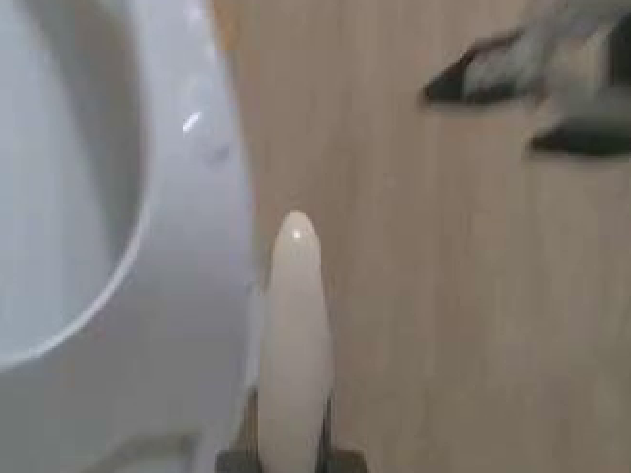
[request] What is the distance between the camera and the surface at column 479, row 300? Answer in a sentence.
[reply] Its depth is about 61.4 centimeters.
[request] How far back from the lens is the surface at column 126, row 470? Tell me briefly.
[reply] Looks like 38.2 centimeters.
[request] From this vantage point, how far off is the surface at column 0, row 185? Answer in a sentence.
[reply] It's about 40.7 centimeters away.
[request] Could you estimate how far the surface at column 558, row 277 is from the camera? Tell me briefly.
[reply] About 57.3 centimeters from the camera.
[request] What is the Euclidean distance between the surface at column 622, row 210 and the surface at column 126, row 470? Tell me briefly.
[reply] approx 43.3 centimeters
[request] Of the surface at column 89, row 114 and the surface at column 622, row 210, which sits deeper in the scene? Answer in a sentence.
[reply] It's the surface at column 622, row 210.
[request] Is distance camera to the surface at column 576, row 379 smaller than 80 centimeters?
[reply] yes
